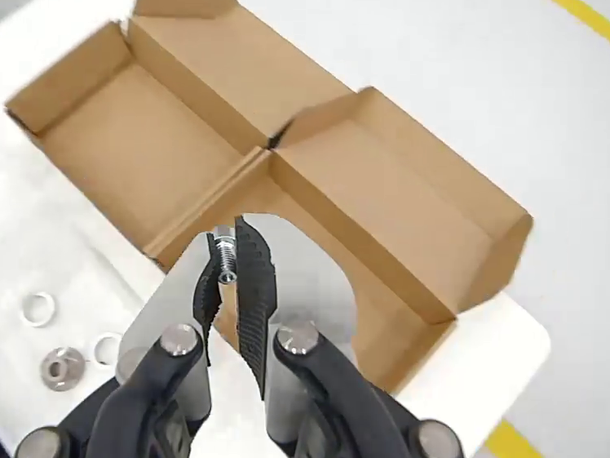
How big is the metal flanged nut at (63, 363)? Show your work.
Physical size ≈ 5.4 cm
Opposite edges: (63, 348), (63, 391)
Size in the image = 391 − 348 = 43 px
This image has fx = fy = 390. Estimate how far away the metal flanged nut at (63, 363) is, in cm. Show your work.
Distance = focal length × physical size / size in the image = 390 × 5.4 / 43 = 49.0 cm
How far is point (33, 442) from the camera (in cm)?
7.0
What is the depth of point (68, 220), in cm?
57.1
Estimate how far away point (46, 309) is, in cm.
53.2
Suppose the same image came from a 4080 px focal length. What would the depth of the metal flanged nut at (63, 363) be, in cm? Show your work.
Distance = focal length × physical size / size in the image = 4080 × 5.4 / 43 = 512.4 cm
